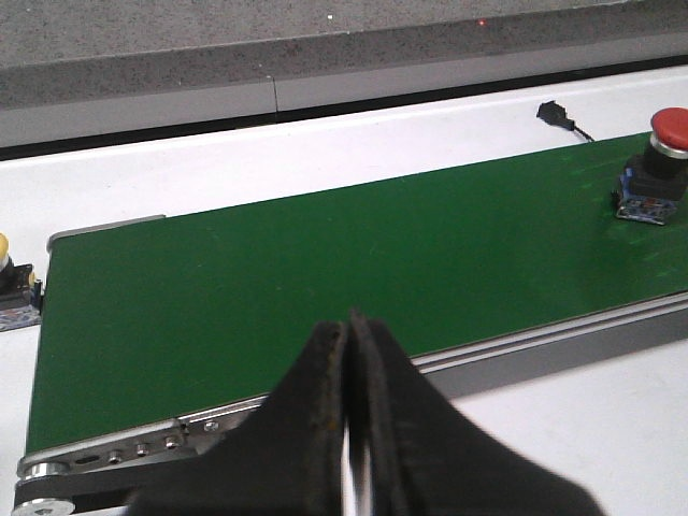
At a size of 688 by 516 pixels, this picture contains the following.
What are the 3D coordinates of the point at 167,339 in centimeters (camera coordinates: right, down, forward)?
(-10.4, 6.2, 31.1)

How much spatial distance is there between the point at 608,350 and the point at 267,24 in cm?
40.8

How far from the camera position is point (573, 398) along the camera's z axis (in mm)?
359

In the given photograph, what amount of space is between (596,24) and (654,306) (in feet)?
1.163

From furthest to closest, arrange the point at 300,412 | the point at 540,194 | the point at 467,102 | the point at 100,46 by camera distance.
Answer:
the point at 467,102, the point at 100,46, the point at 540,194, the point at 300,412

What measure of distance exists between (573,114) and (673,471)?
0.374m

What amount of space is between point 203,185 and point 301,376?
0.432m

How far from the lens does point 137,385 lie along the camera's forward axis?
0.955 ft

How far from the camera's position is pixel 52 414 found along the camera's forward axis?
0.280 m

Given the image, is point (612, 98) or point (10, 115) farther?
point (612, 98)

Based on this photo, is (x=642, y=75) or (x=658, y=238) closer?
(x=658, y=238)

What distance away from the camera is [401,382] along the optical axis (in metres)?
0.087

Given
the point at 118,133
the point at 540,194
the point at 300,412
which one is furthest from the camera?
the point at 118,133

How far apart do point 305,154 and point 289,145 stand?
0.071 ft

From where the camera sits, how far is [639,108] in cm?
58.3

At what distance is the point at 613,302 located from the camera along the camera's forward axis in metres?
0.329

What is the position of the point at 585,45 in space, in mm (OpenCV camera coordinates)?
(265, -208, 586)

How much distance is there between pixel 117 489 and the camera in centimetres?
26.5

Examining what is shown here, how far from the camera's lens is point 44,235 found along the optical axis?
45.4cm

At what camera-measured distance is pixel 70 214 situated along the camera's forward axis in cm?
47.0

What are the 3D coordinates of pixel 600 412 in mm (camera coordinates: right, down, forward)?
(169, 118, 352)

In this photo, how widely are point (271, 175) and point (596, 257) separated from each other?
29.3 centimetres

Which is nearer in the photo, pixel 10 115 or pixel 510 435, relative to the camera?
pixel 510 435
